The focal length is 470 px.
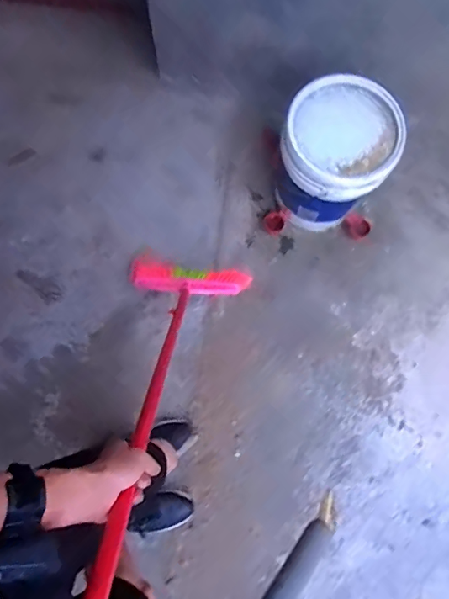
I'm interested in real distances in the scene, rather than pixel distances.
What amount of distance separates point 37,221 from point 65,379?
1.637 ft

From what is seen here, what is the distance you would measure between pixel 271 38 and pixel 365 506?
1354 mm

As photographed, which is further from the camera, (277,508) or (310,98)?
(277,508)

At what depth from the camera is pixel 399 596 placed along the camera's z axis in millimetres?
1284

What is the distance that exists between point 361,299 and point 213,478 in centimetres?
70.0

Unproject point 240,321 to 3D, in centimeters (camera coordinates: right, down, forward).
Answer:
(5.0, 6.8, 143.4)

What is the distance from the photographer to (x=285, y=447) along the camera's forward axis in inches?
53.84

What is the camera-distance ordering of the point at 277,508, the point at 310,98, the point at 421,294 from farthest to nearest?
1. the point at 421,294
2. the point at 277,508
3. the point at 310,98

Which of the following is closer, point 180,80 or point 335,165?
point 335,165

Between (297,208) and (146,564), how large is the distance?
42.04 inches

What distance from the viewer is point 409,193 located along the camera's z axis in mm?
1544

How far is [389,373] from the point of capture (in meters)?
1.42

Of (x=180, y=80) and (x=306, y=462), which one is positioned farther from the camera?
(x=180, y=80)

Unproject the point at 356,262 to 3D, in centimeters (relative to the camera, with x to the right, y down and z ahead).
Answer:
(42.5, -12.0, 149.9)

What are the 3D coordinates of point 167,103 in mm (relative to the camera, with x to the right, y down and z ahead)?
(-185, -640, 1523)

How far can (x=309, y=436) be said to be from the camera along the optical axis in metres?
1.38

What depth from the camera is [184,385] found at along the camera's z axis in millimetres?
1364

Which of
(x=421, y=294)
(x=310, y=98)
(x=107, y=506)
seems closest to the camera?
(x=107, y=506)

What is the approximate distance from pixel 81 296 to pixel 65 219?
0.873ft

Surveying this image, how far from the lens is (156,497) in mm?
1255

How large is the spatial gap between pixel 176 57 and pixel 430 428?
1378mm

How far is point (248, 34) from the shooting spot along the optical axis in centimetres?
134.2

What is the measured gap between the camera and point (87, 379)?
1.36 metres
